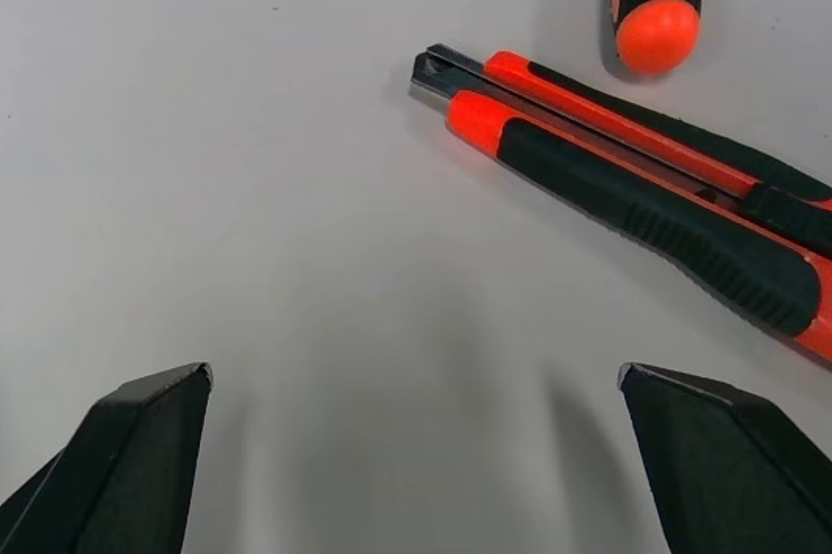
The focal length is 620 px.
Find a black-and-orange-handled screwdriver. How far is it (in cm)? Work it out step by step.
Position in the image: (654, 10)
Endpoints: (614, 26), (700, 26)
Size in pixels = 700 - 614 = 86 px
Actual size ~ 2.1 cm
Depth = focal length * actual size / size in pixels = 620 * 2.1 / 86 = 15.1 cm
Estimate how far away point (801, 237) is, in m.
0.135
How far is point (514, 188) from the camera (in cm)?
15.3
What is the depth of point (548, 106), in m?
0.158
